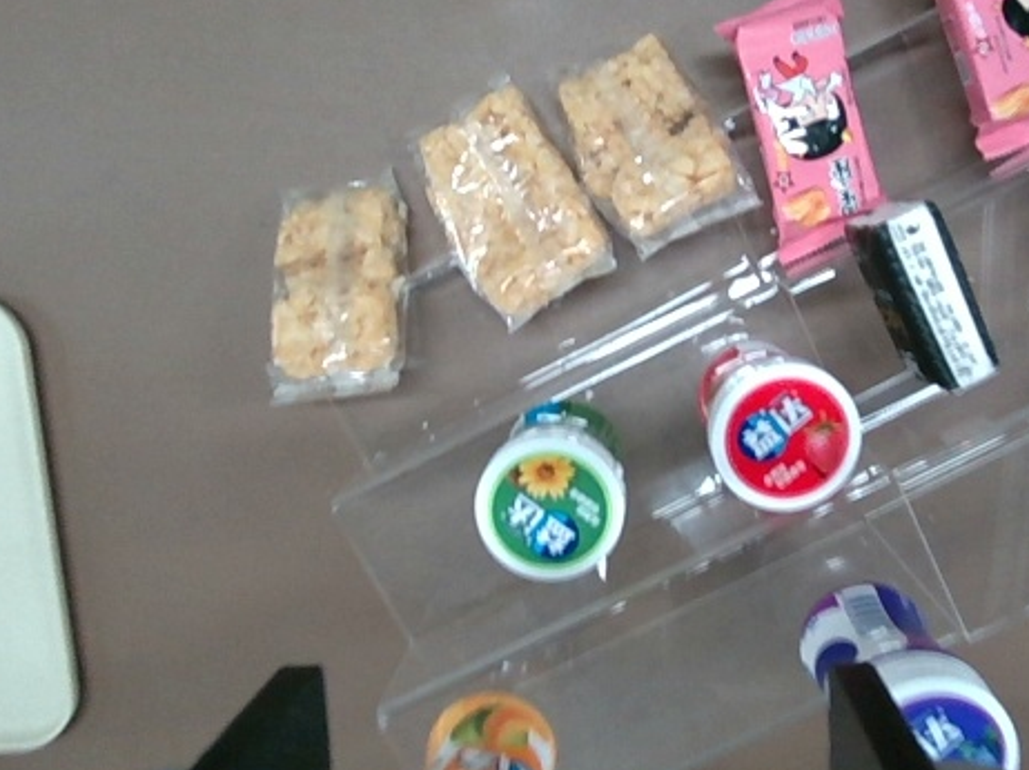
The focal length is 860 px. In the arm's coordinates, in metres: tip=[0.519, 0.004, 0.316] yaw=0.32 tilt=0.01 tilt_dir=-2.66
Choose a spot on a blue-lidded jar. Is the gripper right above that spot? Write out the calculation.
Blue-lidded jar: at (932, 702)
Spot straight below the gripper: (619, 464)
Error right in the picture ≈ 0.096 m
Error up in the picture ≈ -0.062 m
Picture right, in the arm's axes = (cos(yaw), sin(yaw)) = (cos(0.32), sin(0.32)) = (0.949, 0.315)
Picture up, in the arm's axes = (-sin(yaw), cos(yaw)) = (-0.315, 0.949)
Move = error right × picture right + error up × picture up = 0.096 × (0.949, 0.315) + (-0.062) × (-0.315, 0.949) = (0.111, -0.029) m
New position = tip + move = (0.519, 0.004) + (0.111, -0.029) = (0.630, -0.025) m
Distance to move = √(0.111² + (-0.029)²) = 0.115 m
Lined up (within 0.02 m)? 0.115 ≥ 0.02, so no
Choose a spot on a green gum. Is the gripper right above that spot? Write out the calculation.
Green gum: at (553, 490)
Spot straight below the gripper: (619, 464)
Error right in the picture ≈ -0.025 m
Error up in the picture ≈ -0.008 m
Picture right, in the arm's axes = (cos(yaw), sin(yaw)) = (cos(0.32), sin(0.32)) = (0.949, 0.315)
Picture up, in the arm's axes = (-sin(yaw), cos(yaw)) = (-0.315, 0.949)
Move = error right × picture right + error up × picture up = -0.025 × (0.949, 0.315) + (-0.008) × (-0.315, 0.949) = (-0.021, -0.015) m
New position = tip + move = (0.519, 0.004) + (-0.021, -0.015) = (0.498, -0.011) m
Distance to move = √((-0.021)² + (-0.015)²) = 0.026 m
Lined up (within 0.02 m)? 0.026 ≥ 0.02, so no
